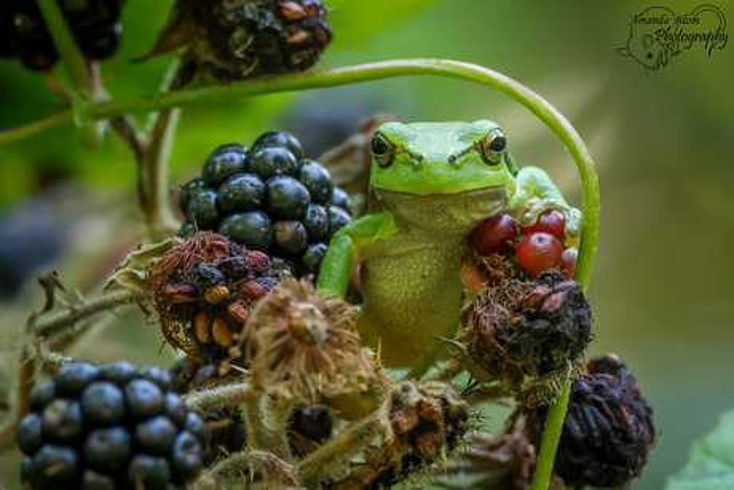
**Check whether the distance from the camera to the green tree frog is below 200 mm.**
Yes

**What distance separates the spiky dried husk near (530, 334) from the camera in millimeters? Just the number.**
91

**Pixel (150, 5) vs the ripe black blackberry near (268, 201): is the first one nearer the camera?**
No

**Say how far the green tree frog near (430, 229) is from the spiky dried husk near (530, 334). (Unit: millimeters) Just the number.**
24

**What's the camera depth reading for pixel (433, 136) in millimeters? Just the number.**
110

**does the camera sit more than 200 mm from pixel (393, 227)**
No

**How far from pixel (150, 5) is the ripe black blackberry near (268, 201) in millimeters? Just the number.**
55

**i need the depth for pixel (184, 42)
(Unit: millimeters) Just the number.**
128

